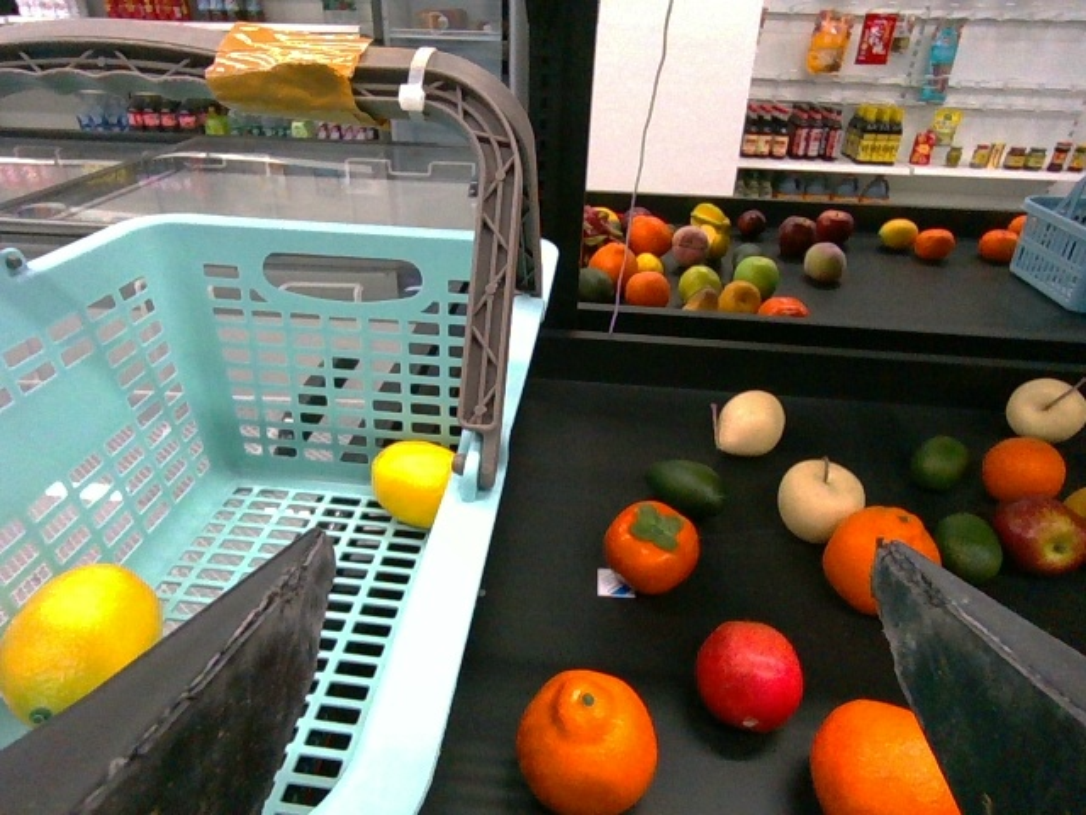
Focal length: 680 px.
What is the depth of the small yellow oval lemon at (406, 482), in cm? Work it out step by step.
True size ≈ 5.5 cm
Opposite edges: (394, 519), (421, 440)
Size in the image = √((421 - 394)² + (519 - 440)²) = 83 px
Distance = focal length × true size / size in the image = 680 × 5.5 / 83 = 45.1 cm
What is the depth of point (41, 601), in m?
0.316
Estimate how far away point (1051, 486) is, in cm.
73.0
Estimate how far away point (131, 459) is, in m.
0.411
